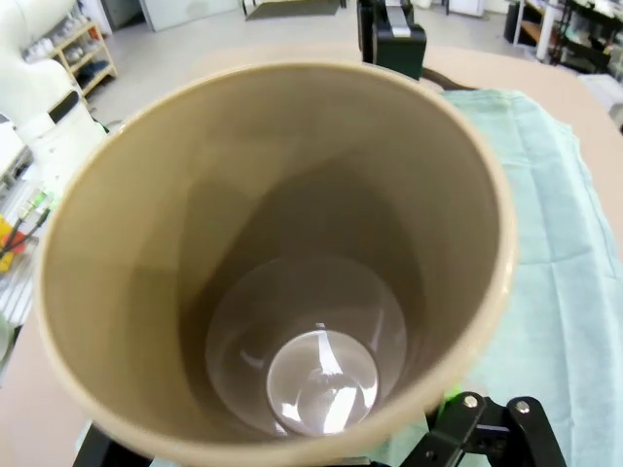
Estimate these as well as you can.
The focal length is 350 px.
How far off is the spot at 574,268 from whoever took this picture?

approximately 19.4 centimeters

Ranking the spot at 577,403 and the spot at 561,232 by distance from the camera, which comes out farther?

the spot at 561,232

I'd like the distance from the camera to the spot at 580,394.

approximately 14.8 centimeters

I need to know which is nearer the camera, the spot at 137,60 or the spot at 164,258.

the spot at 164,258

Please tell me the depth of the spot at 130,180 as seen from the camera.

approximately 10.3 centimeters

